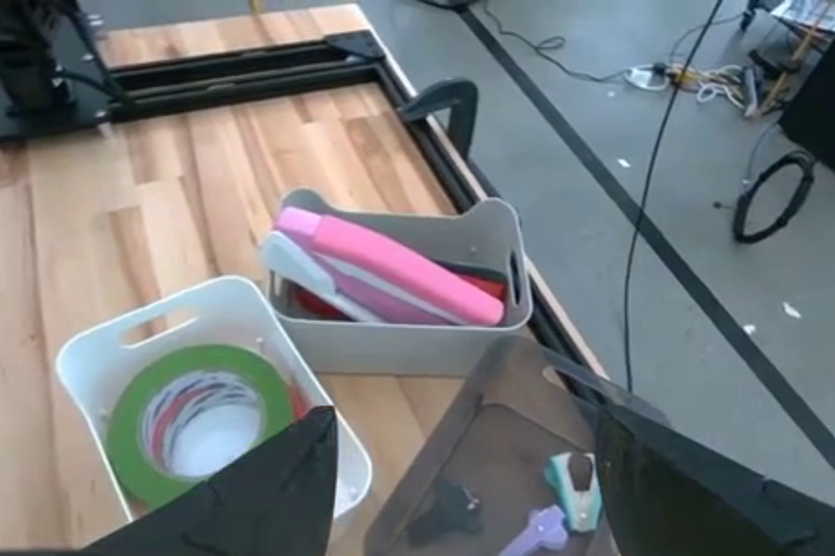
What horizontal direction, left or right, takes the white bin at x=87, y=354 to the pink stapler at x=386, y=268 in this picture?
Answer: right
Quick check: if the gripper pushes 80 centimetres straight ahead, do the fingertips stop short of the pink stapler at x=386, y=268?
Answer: nope
